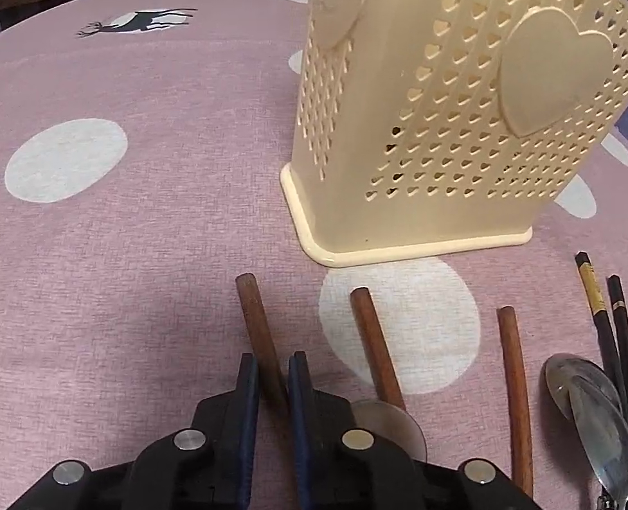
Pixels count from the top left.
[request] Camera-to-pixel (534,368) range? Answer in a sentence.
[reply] It's about 0.148 m away.
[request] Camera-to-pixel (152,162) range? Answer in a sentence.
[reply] It's about 0.178 m away.
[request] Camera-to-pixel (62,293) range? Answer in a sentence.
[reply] It's about 0.128 m away.
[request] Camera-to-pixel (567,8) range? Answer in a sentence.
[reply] It's about 0.078 m away.
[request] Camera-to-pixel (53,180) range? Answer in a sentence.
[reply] It's about 0.160 m away.
